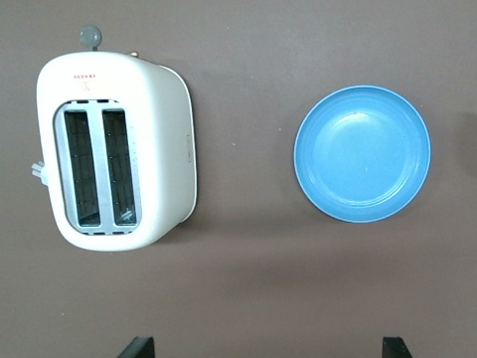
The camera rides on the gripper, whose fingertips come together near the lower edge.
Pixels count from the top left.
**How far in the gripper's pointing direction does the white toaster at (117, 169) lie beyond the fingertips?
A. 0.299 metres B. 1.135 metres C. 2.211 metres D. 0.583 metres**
A. 0.299 metres

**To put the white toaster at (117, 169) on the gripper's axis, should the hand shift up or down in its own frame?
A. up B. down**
A. up

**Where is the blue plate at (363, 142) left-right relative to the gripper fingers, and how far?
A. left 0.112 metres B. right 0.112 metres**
B. right 0.112 metres

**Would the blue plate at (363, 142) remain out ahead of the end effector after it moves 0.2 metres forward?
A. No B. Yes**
B. Yes

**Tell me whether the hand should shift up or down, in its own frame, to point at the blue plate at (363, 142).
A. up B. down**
A. up

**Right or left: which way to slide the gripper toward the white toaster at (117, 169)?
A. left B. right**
A. left

